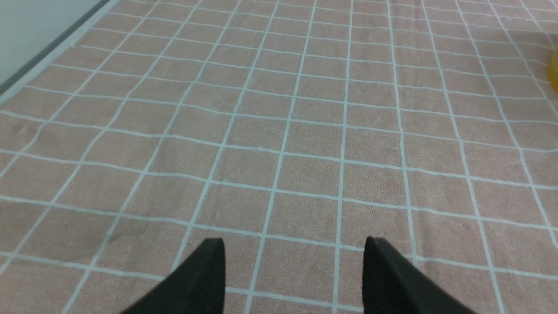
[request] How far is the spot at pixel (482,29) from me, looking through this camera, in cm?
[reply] 46.2 centimetres, roughly.
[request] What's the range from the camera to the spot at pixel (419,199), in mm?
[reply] 269 millimetres from the camera.
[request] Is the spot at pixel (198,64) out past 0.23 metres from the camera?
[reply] Yes.
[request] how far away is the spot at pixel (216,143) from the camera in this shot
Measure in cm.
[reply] 30.1 centimetres or so.
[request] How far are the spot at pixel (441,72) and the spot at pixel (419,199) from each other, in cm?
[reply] I get 17.8 centimetres.
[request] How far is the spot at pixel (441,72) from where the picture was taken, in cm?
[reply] 38.9 centimetres or so.
